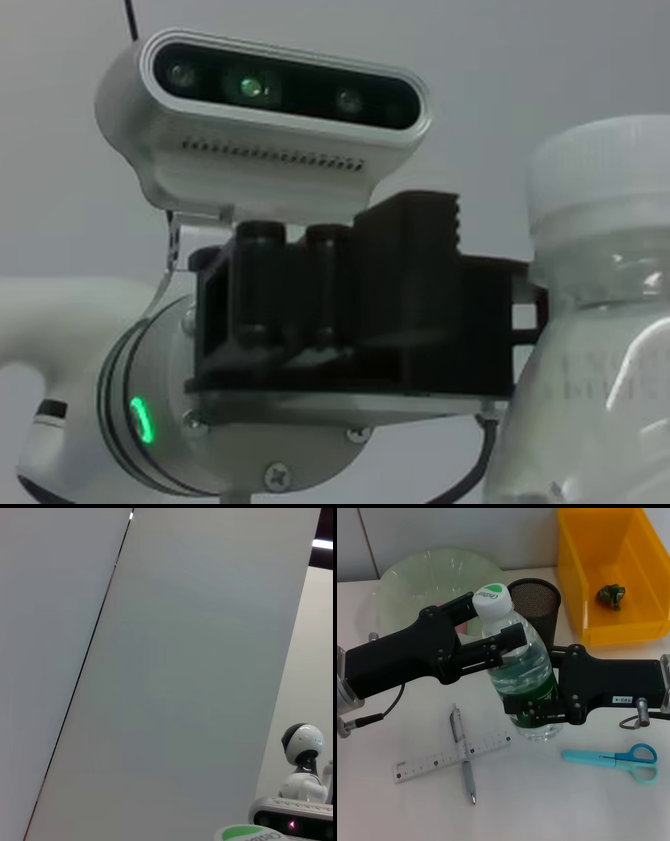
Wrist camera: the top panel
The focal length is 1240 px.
Operator: Looking at this photo, is the spot at pixel (257, 157) or the spot at pixel (26, 171) farther from where the picture was taken?
Robot: Depth comparison of the spot at pixel (257, 157) and the spot at pixel (26, 171): the farther is the spot at pixel (26, 171).
Operator: please estimate depth for the spot at pixel (307, 11)
(in centimetres)
Robot: As far as I can tell, the spot at pixel (307, 11) is 78.1 centimetres from the camera.
Operator: how far away is the spot at pixel (529, 148) from the camera in this shot
(in centimetres)
Robot: Along the camera's viewing axis, the spot at pixel (529, 148) is 81.6 centimetres out.
Operator: If I'm looking through this camera, how far away is the spot at pixel (237, 23) in centimetres?
Robot: Seen from the camera, the spot at pixel (237, 23) lies at a depth of 77.4 centimetres.
Operator: What's the length of the vector from the spot at pixel (438, 157) to the spot at pixel (26, 171) in centimetres?
Robot: The straight-line distance between the spot at pixel (438, 157) and the spot at pixel (26, 171) is 25.9 centimetres.
